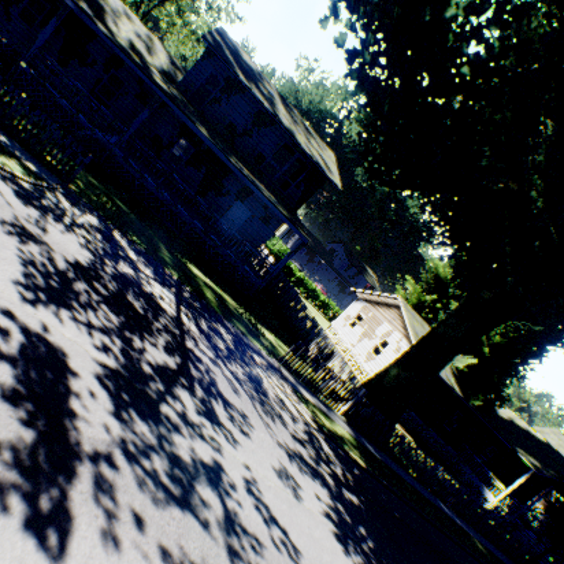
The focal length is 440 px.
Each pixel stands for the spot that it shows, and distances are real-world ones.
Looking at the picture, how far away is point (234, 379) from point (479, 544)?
1655cm

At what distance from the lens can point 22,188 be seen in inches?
421

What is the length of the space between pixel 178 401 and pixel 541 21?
2162 centimetres

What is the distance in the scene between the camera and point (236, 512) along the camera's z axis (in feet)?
24.4

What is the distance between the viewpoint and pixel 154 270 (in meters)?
14.0

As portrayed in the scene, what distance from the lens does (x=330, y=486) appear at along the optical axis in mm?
11900

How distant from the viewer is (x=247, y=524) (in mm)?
7416

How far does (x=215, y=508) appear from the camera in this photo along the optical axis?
278 inches

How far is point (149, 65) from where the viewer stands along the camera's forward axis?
2368 cm

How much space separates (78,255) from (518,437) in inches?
1422

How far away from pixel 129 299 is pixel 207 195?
16613 millimetres

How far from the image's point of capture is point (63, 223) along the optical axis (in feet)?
36.2

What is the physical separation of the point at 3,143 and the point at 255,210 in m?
16.6

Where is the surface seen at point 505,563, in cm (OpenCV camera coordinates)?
(1083, 1379, 2258)

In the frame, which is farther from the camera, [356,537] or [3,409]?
[356,537]

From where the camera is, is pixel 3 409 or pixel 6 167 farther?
pixel 6 167

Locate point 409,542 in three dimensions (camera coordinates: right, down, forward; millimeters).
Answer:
(3787, 7875, 13642)

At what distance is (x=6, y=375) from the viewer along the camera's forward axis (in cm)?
552

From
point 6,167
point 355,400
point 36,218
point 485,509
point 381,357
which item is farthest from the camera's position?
point 381,357

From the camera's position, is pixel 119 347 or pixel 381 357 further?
pixel 381 357

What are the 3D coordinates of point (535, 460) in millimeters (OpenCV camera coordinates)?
(17541, 12487, 32393)

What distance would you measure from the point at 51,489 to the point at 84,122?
59.9 feet

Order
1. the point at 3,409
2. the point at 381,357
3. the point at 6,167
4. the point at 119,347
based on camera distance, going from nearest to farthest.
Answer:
the point at 3,409 → the point at 119,347 → the point at 6,167 → the point at 381,357
